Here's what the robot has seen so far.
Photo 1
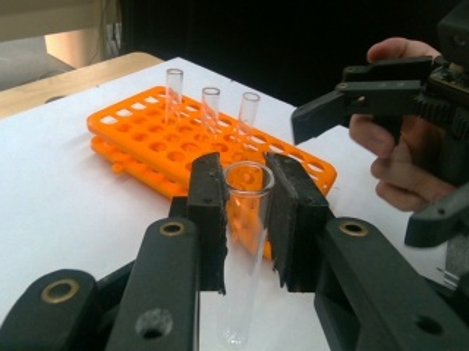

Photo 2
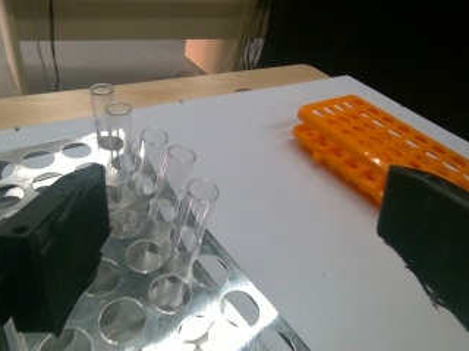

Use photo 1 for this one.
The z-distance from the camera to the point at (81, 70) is 541 millimeters.
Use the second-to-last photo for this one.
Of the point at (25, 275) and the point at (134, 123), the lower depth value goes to the point at (25, 275).
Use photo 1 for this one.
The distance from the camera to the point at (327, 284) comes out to 77 millimeters.
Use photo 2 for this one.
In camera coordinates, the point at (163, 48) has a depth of 2374 millimeters.
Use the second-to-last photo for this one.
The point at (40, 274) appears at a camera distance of 234 millimeters.
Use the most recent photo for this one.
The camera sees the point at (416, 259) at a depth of 85 millimeters.
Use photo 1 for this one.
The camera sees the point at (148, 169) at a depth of 320 millimeters.
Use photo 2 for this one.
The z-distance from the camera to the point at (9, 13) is 1186 millimeters.
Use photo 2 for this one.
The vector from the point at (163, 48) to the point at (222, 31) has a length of 759 millimeters.
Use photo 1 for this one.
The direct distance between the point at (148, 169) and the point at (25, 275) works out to 142 millimeters.
